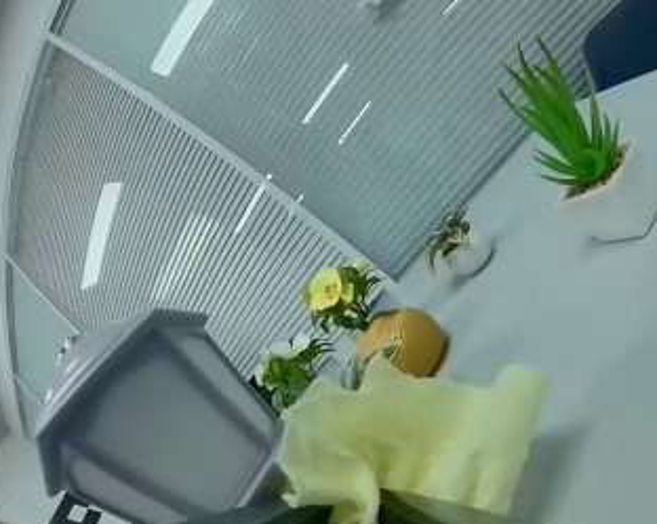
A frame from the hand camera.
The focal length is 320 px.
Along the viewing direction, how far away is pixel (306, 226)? 91.2 centimeters.
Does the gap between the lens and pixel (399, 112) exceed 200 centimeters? No.
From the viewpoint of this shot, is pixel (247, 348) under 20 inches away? No.
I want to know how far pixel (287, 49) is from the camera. 81.7 centimeters.
